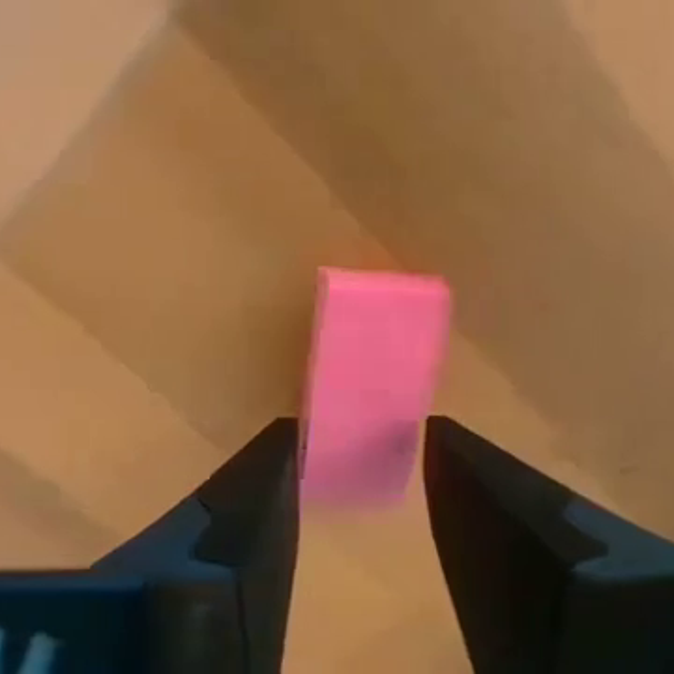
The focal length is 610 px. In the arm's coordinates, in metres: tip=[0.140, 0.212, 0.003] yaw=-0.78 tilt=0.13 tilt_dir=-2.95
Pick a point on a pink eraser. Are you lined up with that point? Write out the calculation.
Pink eraser: at (373, 382)
Spot straight below the gripper: (368, 442)
Gap right in the image ≈ 0.001 m
Gap up in the image ≈ 0.012 m
Image right, in the arm's axes = (cos(yaw), sin(yaw)) = (cos(-0.78), sin(-0.78)) = (0.711, -0.703)
Image up, in the arm's axes = (-sin(yaw), cos(yaw)) = (0.703, 0.711)
Move = gap right * image right + gap up * image up = 0.001 * (0.711, -0.703) + 0.012 * (0.703, 0.711) = (0.009, 0.008) m
Goal = tip + move = (0.140, 0.212) + (0.009, 0.008) = (0.149, 0.220) m
Length of the move = sqrt(0.009^2 + 0.008^2) = 0.012 m
Lined up (within 0.02 m)? 0.012 < 0.02, so yes
